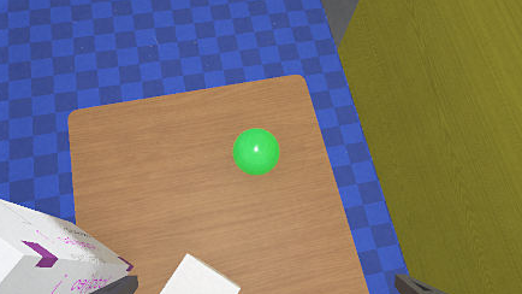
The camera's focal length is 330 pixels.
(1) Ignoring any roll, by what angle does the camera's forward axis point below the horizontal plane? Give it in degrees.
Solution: 68°
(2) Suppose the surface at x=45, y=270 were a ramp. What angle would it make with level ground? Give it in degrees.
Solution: 90°
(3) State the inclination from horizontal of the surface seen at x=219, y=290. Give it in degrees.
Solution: 0°
